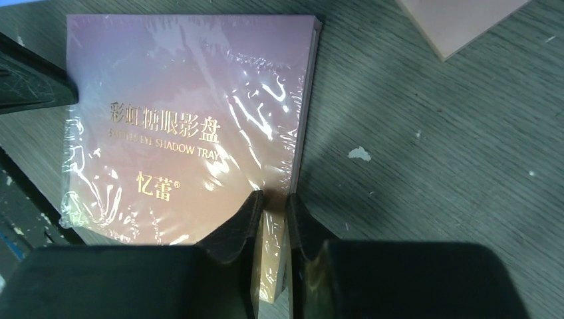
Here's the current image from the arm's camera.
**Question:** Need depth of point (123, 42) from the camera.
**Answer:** 177 mm.

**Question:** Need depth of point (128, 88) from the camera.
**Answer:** 177 mm.

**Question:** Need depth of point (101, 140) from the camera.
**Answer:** 192 mm.

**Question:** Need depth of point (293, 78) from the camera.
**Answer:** 137 mm.

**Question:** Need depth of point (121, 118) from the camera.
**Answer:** 182 mm.

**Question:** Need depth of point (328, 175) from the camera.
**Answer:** 146 mm.

